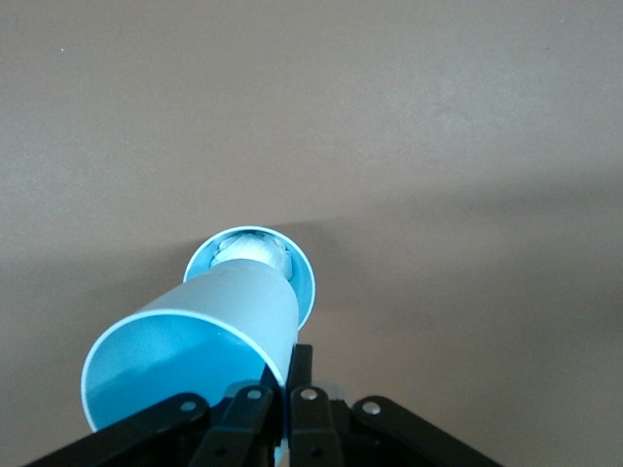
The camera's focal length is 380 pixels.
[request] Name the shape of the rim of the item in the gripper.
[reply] Round
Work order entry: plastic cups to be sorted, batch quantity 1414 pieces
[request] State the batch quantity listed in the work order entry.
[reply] 1414 pieces
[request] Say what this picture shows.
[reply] A black gripper holds a light blue cup close to a second light blue, round-rimmed container with something whitish inside, over a plain greyish-brown surface.
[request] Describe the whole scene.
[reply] A black gripper with visible screws reaches in from the bottom edge, holding a tilted light blue cup. Just beyond it is another light blue container with a round rim and something pale inside. The surface behind them is plain greyish-brown, with soft shadows across it.
[request] Point (386, 415) or point (276, 163): which one is nearer the camera?
[reply] Pretty sure it's point (386, 415).
